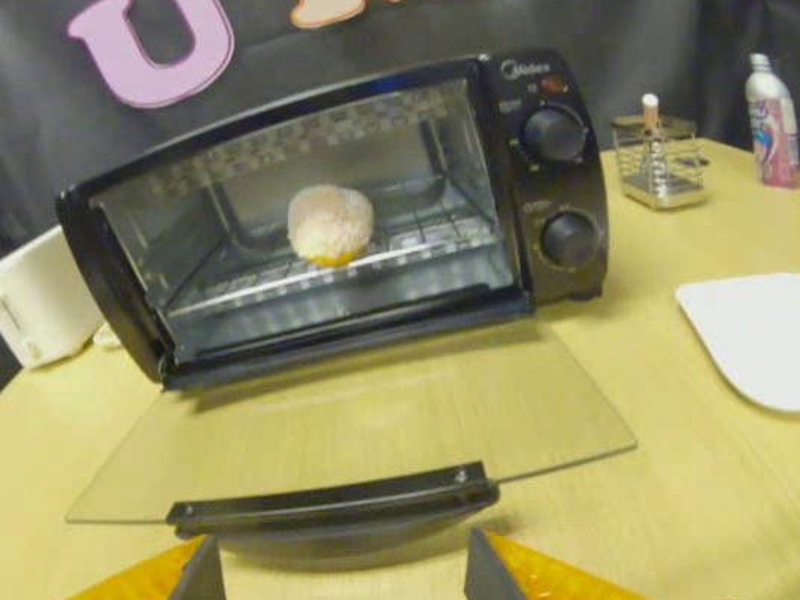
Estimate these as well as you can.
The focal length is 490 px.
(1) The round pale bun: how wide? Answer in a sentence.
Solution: The round pale bun measures 58 millimeters across.
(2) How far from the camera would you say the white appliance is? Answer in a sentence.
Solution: The white appliance sits 516 millimeters from the camera.
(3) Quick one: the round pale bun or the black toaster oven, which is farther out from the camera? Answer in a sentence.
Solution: Seen from the camera, of the black toaster oven and the round pale bun the further one is the round pale bun.
